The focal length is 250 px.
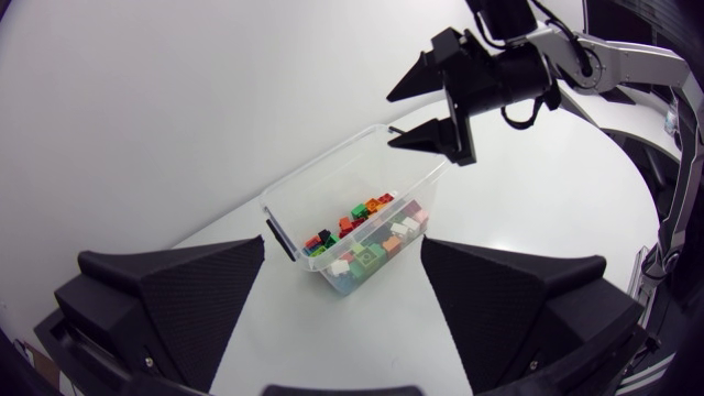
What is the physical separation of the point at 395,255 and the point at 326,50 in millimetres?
541

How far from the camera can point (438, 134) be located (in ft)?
0.840

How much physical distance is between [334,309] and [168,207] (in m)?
0.531

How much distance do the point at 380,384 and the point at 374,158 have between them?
42.4 centimetres

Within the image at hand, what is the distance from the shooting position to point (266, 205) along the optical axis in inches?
15.35

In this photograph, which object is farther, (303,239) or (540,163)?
(540,163)

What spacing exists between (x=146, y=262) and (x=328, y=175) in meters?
0.416

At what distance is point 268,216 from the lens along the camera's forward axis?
38.0cm

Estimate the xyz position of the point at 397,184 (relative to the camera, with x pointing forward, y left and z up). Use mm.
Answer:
(544, -124, -11)

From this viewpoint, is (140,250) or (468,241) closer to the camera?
(468,241)

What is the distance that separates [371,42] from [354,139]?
1.287 ft

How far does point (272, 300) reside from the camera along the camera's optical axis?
0.440 m

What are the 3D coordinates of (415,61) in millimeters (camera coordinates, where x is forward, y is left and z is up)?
(780, -258, 416)

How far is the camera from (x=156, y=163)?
51.2 cm

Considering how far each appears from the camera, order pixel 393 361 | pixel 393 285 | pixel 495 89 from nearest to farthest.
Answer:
pixel 495 89, pixel 393 361, pixel 393 285

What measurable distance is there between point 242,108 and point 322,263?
1.531 ft

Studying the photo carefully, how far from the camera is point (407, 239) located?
44.1cm

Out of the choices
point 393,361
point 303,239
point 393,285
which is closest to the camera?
point 393,361

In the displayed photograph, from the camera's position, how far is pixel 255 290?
18.24 inches

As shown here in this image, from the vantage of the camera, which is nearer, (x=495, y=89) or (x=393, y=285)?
(x=495, y=89)

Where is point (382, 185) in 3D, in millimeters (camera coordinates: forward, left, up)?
(556, -91, -13)

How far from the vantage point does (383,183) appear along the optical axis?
1.821ft

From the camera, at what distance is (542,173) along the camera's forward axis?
0.499 meters
